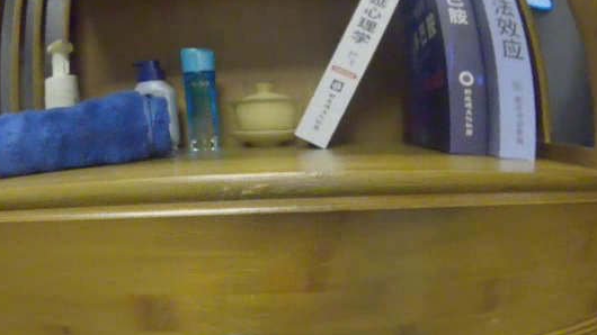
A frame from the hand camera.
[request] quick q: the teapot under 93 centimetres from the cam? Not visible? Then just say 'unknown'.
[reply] yes
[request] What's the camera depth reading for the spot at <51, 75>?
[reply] 39.5 centimetres
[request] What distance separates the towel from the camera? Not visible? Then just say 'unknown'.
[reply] 24.7 centimetres
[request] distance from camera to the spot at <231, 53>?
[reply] 49.4 centimetres
